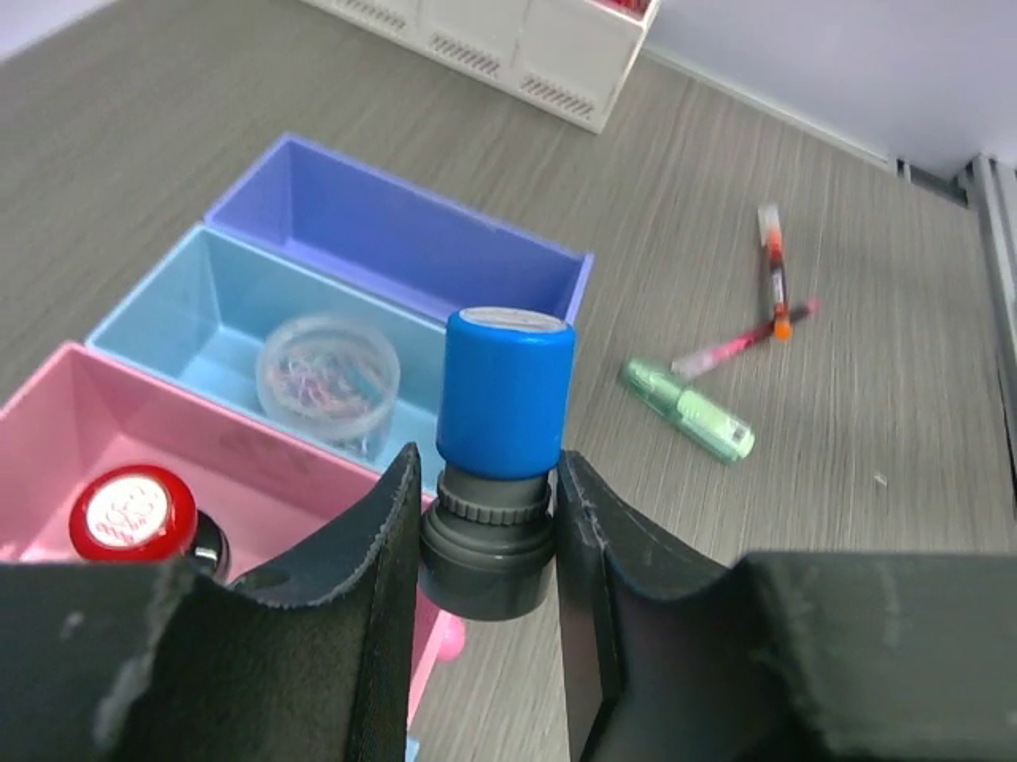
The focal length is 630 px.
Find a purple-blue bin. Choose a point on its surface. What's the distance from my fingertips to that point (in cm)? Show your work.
Where the fingertips would meet: at (495, 461), depth ≈ 14.9 cm
Purple-blue bin: at (398, 223), depth ≈ 33.3 cm
Ahead = object depth − fingertip depth = 33.3 − 14.9 = 18.4 cm
Right of the fingertips ≈ -5.6 cm
Down from the fingertips ≈ -10.4 cm
Straight-line distance = √(ahead² + right² + down²) = √(18.4² + (-5.6)² + (-10.4)²) = 21.9 cm
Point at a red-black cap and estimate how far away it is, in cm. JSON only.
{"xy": [135, 516], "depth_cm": 19.5}
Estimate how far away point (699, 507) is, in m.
0.34
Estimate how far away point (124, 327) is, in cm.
24.3
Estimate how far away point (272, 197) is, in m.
0.32
